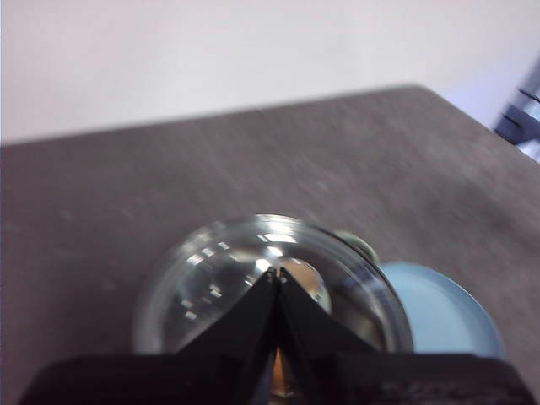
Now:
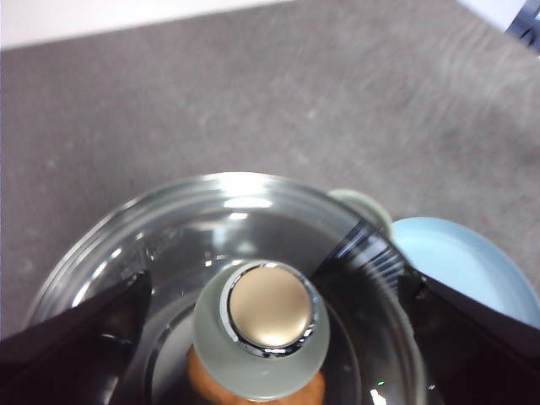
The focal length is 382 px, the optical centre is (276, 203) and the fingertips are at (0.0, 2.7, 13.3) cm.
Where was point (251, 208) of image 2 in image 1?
[280, 242]
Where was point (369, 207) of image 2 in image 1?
[361, 245]
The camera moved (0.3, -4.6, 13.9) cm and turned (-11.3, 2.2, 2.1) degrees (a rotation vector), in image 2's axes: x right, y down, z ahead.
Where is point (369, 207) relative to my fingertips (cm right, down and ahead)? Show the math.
Same point in image 1: (361, 245)
Lens distortion: small
With the camera's turn undone = (361, 245) rotated by (11.3, -2.2, -2.1) degrees = (346, 167)
Shift in y = 167 - 207 = -40 px
Pixels from centre = 167 - 203 = -36 px
Depth = (focal length · move down - pixels from centre · move ahead) / shift = (382 · (-4.6) - (-36) · 13.9) / (-40) = (-1757.2 - (-500.4)) / (-40) = -1256.8 / (-40) = 31.4 cm
Right of the camera = (x - centre x) · depth / focal length = (369 - 276) · 31.4 / 382 = 7.6 cm
Down from the camera = (y - centre y) · depth / focal length = (207 - 203) · 31.4 / 382 = 0.3 cm
Offset = (right, down, depth) - fingertips = (7.6, 0.3, 31.4) - (0.0, 2.7, 13.3) = (7.6, -2.4, 18.1) cm
If I closed now, would that point be between the fingertips? no
